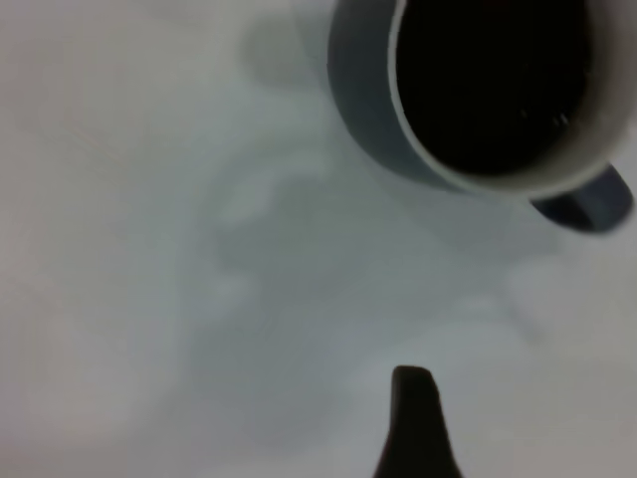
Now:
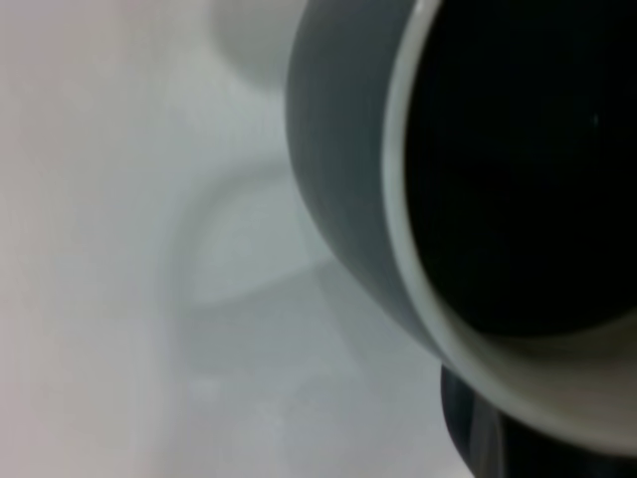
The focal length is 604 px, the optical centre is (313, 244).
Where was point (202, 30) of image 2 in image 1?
out of view
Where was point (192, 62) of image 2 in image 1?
out of view
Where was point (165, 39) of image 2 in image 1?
out of view
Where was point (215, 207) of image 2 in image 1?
out of view
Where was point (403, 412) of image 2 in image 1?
out of view
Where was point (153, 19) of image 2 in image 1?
out of view
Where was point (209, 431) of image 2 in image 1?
out of view
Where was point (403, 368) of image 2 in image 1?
out of view
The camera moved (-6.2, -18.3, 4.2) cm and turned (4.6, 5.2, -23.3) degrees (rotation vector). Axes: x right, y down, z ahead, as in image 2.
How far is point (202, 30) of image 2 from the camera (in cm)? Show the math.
In image 1: out of view, so can't triangulate
Depth by eye ≈ 16.0 cm
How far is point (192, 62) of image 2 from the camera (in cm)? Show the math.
In image 1: out of view, so can't triangulate
Depth by eye ≈ 16.1 cm
